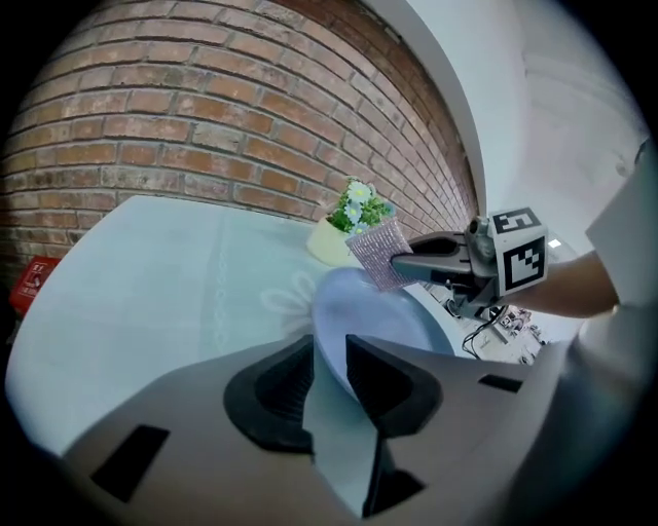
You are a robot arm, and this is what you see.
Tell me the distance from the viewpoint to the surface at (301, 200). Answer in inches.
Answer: 17.2in.
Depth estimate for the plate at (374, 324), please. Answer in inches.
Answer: 9.1in.
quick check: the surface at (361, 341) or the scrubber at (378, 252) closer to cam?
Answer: The surface at (361, 341).
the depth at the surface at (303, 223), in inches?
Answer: 18.1in.
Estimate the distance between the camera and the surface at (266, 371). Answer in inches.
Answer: 2.1in.
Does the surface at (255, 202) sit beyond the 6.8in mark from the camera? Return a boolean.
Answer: True
